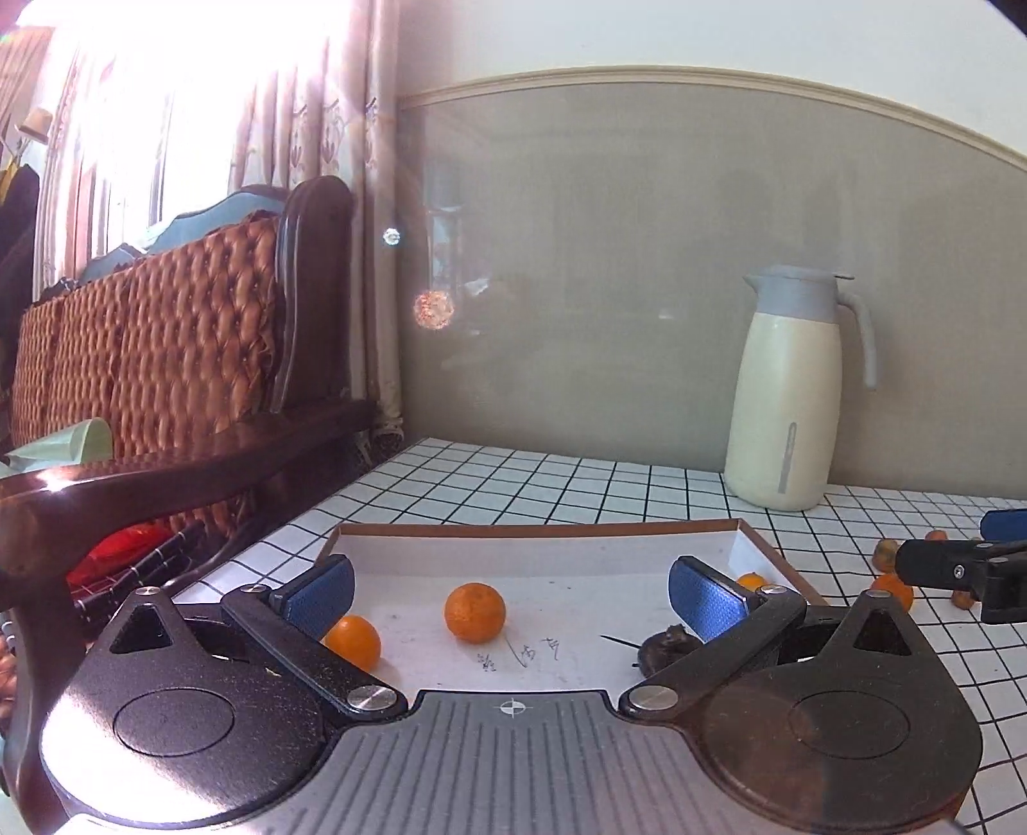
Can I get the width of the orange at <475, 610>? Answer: ~0.039 meters
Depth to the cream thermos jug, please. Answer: ~0.447 meters
